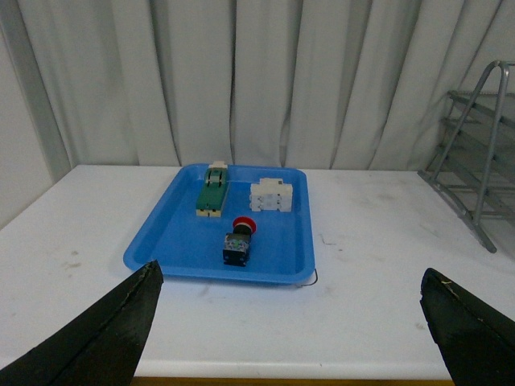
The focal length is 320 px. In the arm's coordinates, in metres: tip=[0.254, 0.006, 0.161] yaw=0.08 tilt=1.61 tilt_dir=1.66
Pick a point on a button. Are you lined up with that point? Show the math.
Button: at (238, 240)
Going straight down, the gripper lands: below the image
Error right in the image ≈ -0.032 m
Error up in the image ≈ 0.304 m
Image right, in the arm's axes = (cos(yaw), sin(yaw)) = (cos(0.08), sin(0.08)) = (0.997, 0.080)
Image up, in the arm's axes = (-sin(yaw), cos(yaw)) = (-0.080, 0.997)
Move = error right × image right + error up × image up = -0.032 × (0.997, 0.080) + 0.304 × (-0.080, 0.997) = (-0.056, 0.301) m
Goal = tip + move = (0.254, 0.006) + (-0.056, 0.301) = (0.198, 0.307) m
Length of the move = √((-0.056)² + 0.301²) = 0.306 m
Lined up (within 0.02 m)? 0.306 ≥ 0.02, so no
